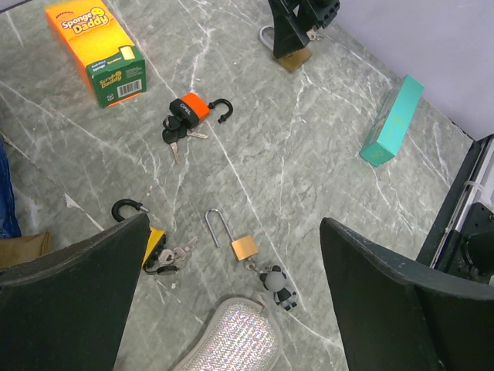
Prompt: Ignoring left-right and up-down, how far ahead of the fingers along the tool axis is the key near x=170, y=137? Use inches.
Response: 9.6 in

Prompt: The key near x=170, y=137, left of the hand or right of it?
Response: left

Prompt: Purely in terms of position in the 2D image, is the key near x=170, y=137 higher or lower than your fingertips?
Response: higher

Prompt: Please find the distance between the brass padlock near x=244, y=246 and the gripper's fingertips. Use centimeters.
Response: 25.3 cm

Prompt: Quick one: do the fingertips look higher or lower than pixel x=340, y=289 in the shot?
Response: higher

